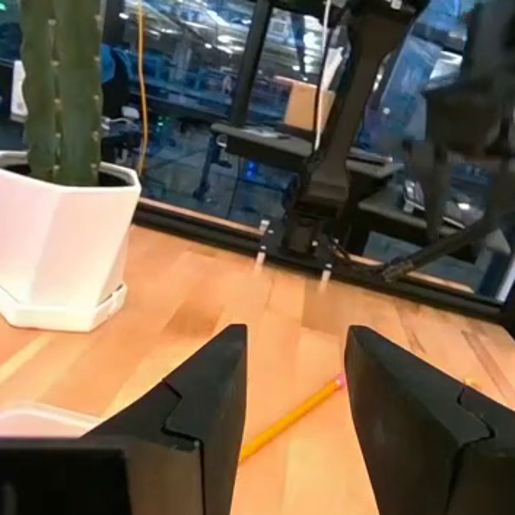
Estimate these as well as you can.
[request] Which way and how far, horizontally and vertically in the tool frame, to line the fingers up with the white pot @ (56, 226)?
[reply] Left: 175 millimetres, down: 44 millimetres.
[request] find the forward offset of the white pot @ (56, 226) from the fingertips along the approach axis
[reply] 274 millimetres.
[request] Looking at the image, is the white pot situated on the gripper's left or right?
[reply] Left.
